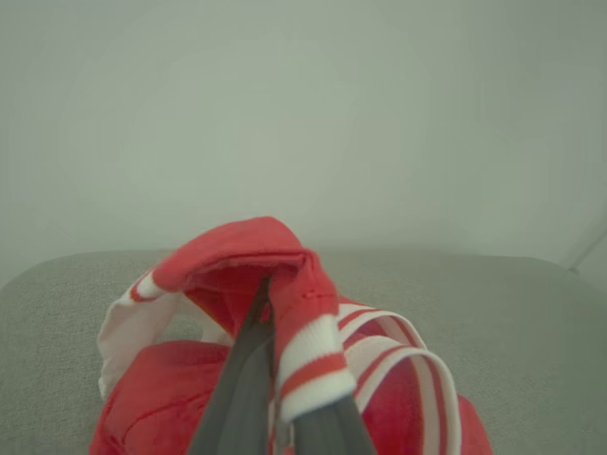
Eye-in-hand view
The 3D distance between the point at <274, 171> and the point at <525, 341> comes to 39 centimetres.
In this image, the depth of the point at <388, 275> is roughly 37 centimetres.
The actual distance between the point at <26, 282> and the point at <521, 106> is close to 77 centimetres.
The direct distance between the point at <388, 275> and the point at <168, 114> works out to 35 centimetres.
